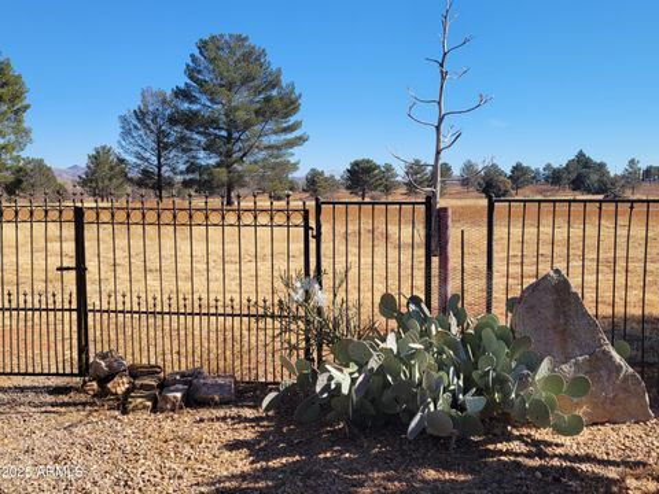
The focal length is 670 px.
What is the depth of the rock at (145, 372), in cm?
686.3
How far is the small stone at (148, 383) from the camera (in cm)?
651.6
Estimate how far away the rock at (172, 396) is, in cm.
617.6
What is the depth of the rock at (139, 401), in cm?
621.9
